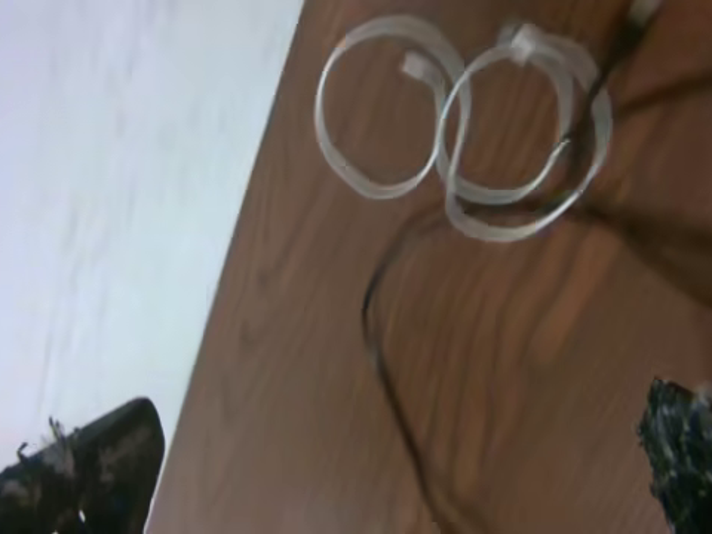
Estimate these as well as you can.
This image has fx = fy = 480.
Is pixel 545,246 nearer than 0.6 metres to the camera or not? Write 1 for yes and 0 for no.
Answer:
1
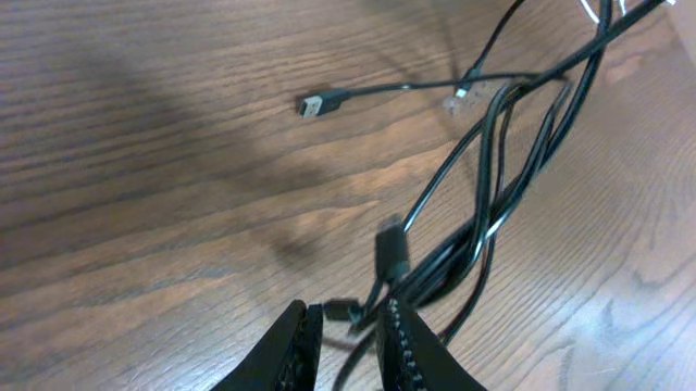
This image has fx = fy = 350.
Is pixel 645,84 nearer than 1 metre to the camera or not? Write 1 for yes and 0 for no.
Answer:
1
